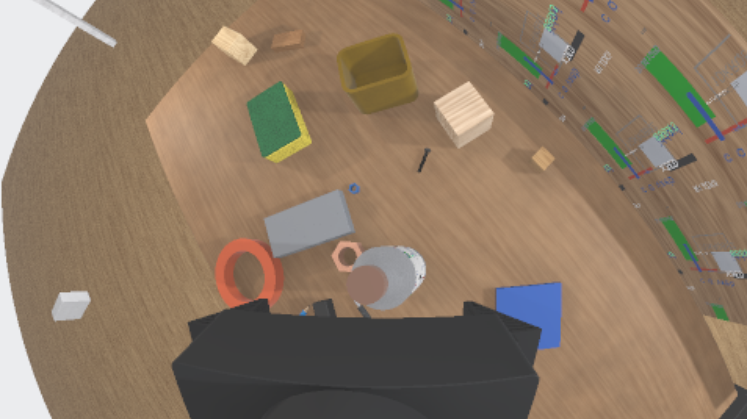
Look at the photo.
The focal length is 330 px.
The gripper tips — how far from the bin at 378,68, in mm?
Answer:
389 millimetres
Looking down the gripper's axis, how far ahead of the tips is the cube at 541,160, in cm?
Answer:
22.3 centimetres
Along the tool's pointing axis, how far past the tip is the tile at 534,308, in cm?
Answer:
18.5 centimetres
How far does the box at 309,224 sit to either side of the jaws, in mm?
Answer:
Left: 89 millimetres
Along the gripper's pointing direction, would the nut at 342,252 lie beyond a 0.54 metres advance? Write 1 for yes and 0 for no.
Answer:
0
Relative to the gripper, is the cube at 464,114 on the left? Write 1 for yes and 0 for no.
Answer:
0
